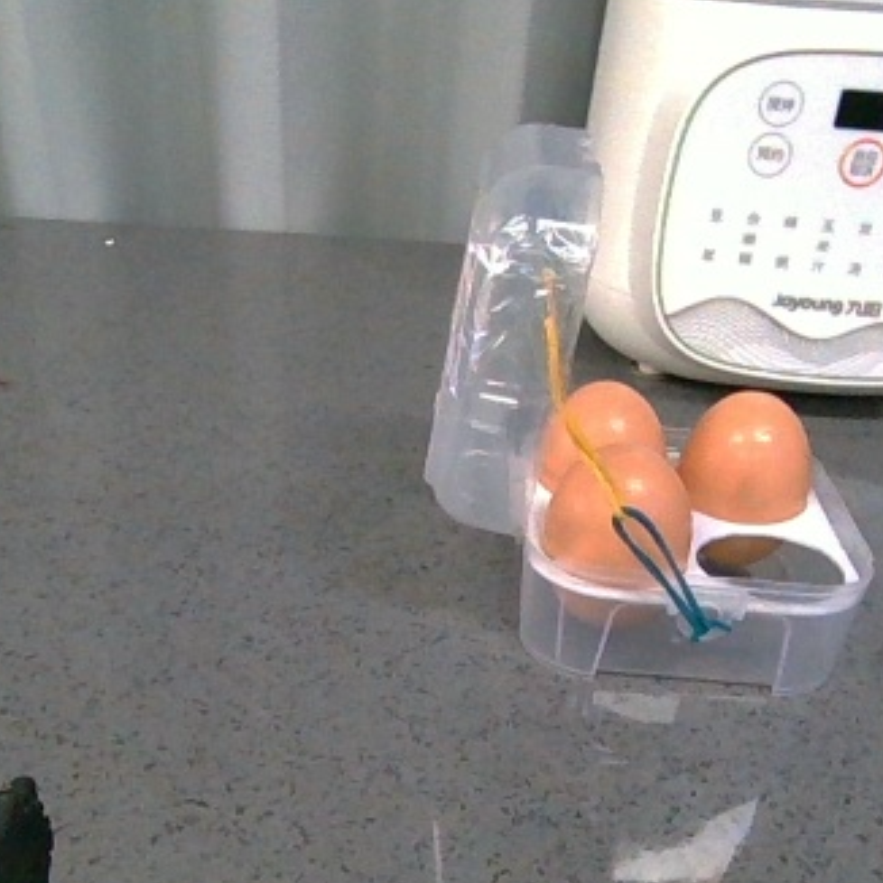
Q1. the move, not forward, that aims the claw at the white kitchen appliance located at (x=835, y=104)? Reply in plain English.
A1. 0.167 m right and 0.025 m up should do it.

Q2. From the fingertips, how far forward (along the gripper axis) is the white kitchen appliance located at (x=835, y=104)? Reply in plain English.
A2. 0.386 m or so.

